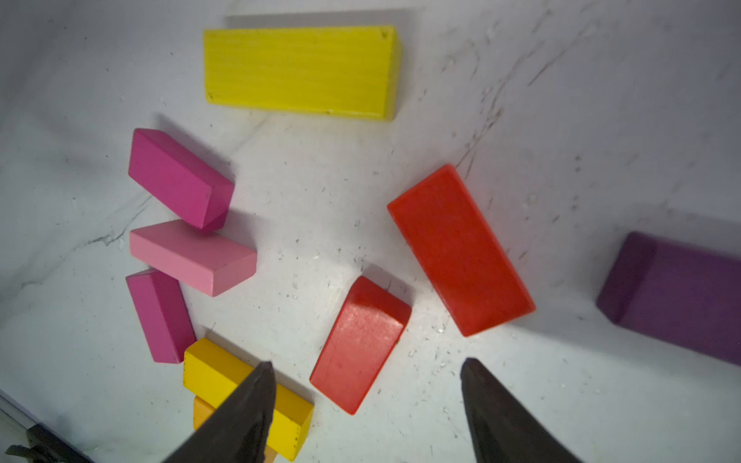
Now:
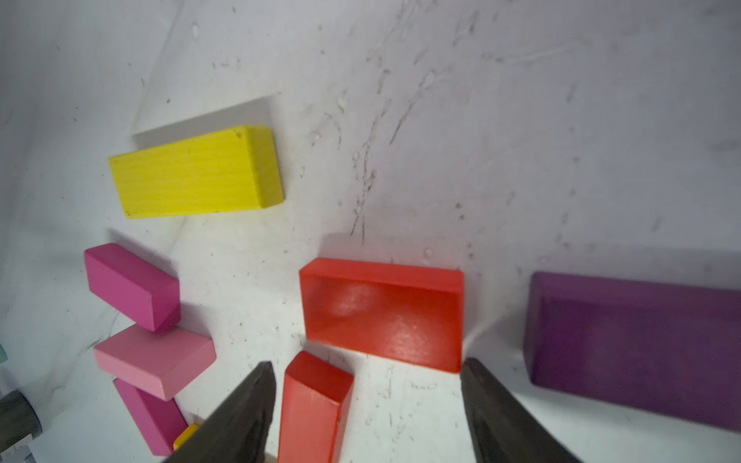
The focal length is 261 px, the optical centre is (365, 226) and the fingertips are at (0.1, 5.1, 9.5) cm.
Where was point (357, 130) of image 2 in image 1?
[497, 64]
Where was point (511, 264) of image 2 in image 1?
[611, 221]
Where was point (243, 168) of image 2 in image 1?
[377, 71]
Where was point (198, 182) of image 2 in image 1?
[315, 77]
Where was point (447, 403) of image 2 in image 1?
[501, 344]
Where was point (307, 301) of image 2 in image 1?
[396, 225]
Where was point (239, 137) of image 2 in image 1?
[384, 38]
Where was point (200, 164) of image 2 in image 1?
[324, 58]
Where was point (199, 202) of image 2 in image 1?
[307, 98]
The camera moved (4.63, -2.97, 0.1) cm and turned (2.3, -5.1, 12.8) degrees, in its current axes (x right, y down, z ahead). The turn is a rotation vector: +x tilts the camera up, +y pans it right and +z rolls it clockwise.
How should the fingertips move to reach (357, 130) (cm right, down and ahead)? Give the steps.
Match in image 1: (497, 64)
Lens distortion: small
Corrected for the turn = (497, 64) rotated by (-2.3, 5.1, -12.8) degrees = (484, 44)
Parallax in x = 484 - 357 = 127 px
Pixels from centre = 484 - 365 = 119 px
Depth = (focal length × move right - pixels from centre × move ahead) / parallax = (261 × 4.63 - 119 × 0.1) / 127 = (1208.43 - 11.9) / 127 = 1196.53 / 127 = 9.4 cm
Right of the camera ≈ -0.3 cm
Down from the camera ≈ -3.3 cm
Offset = (right, down, depth) - fingertips = (-0.3, -3.3, 9.4) - (0.1, 5.1, 9.5) = (-0.4, -8.4, -0.1) cm
Would the fingertips close on that exact spot? no
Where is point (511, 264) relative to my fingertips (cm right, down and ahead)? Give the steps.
Match in image 1: (611, 221)
Lens distortion: small
Corrected for the turn = (611, 221) rotated by (-2.3, 5.1, -12.8) degrees = (651, 169)
Parallax in x = 651 - 511 = 140 px
Pixels from centre = 651 - 365 = 286 px
Depth = (focal length × move right - pixels from centre × move ahead) / parallax = (261 × 4.63 - 286 × 0.1) / 140 = (1208.43 - 28.6) / 140 = 1179.83 / 140 = 8.4 cm
Right of the camera = (x - centre x) × depth / focal length = (511 - 365) × 8.4 / 261 = 4.7 cm
Down from the camera = (y - centre y) × depth / focal length = (264 - 226) × 8.4 / 261 = 1.2 cm
Offset = (right, down, depth) - fingertips = (4.7, 1.2, 8.4) - (0.1, 5.1, 9.5) = (4.6, -3.9, -1.1) cm
Would the fingertips close on that exact spot? no
